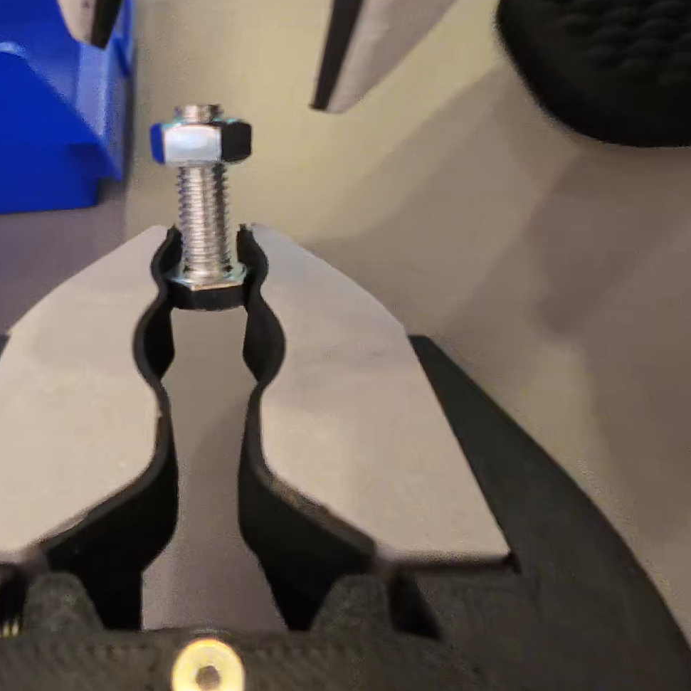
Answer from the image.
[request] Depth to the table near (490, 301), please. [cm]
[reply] 24.8 centimeters.
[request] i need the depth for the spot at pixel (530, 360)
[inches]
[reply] 9.5 inches.
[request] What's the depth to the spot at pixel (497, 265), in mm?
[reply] 254 millimeters.
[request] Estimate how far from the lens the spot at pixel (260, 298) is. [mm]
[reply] 100 millimeters.
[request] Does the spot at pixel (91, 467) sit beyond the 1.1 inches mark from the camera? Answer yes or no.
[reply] Yes.
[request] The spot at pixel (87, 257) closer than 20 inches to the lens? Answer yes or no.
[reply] Yes.
